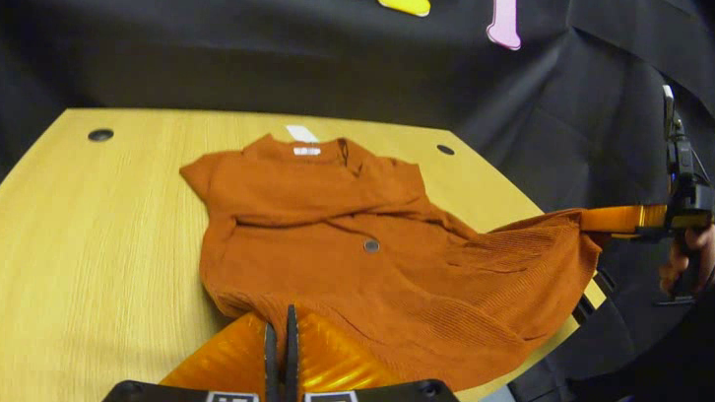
Query: How much distance separates the camera from the spot at 327,391? Report lengths in inches.
Result: 3.2 inches
Query: what is the distance from camera to the spot at 528,72 minus the distance to the spot at 60,25
Report lengths in inches.
Result: 24.0 inches
Query: Check whether the distance from the camera to the garment located at 348,252 is below 28 inches. Yes or no?
Result: yes
